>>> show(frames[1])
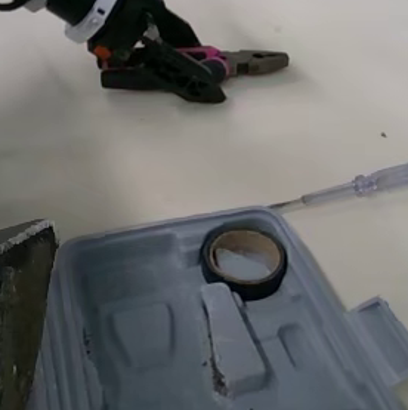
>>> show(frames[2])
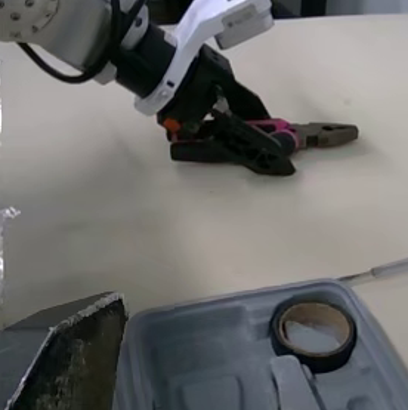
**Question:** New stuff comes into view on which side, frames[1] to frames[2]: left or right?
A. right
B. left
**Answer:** B. left

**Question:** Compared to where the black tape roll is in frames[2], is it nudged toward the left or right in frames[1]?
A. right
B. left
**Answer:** B. left

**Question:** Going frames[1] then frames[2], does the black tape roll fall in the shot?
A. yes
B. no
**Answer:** A. yes

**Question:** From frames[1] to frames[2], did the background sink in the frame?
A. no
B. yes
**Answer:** B. yes

